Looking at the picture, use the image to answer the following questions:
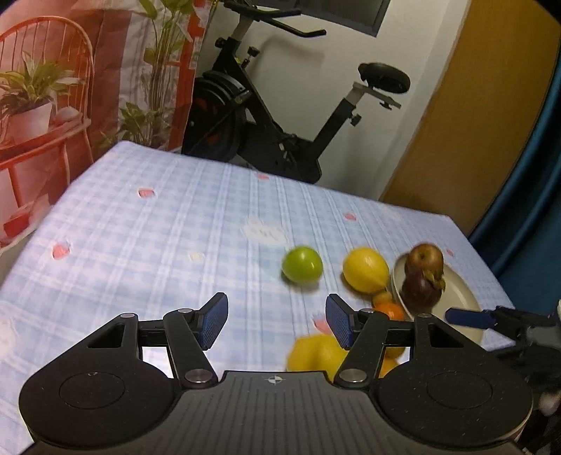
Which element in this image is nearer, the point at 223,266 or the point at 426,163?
the point at 223,266

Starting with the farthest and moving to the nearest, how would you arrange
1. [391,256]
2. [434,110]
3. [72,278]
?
[434,110] > [391,256] > [72,278]

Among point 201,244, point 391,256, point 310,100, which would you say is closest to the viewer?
point 201,244

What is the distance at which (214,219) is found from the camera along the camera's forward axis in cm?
35.7

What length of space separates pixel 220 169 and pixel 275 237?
19.2cm

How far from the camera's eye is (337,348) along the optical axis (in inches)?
7.90

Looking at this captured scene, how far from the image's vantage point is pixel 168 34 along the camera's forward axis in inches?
25.86

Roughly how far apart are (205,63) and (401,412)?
5.002ft

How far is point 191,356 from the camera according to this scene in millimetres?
68

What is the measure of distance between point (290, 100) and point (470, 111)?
0.917m

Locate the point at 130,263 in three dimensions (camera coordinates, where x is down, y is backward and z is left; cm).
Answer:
(3.0, -25.9, 16.1)

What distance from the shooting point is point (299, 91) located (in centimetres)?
117.8

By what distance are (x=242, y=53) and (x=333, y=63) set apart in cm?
43.5

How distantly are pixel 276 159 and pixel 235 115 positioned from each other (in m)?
0.271

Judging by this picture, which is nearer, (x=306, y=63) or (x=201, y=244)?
(x=201, y=244)

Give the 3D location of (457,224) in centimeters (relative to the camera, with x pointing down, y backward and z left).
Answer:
(-3.5, -66.8, -55.4)

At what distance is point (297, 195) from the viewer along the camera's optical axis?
1.563ft

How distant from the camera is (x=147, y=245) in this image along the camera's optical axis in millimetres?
286

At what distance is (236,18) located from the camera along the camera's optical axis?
3.295ft

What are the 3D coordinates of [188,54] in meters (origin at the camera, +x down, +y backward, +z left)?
(-0.710, -0.809, 0.342)

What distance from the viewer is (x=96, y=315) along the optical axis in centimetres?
20.1

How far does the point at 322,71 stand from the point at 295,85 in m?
0.158

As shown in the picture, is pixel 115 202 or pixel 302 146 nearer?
pixel 115 202
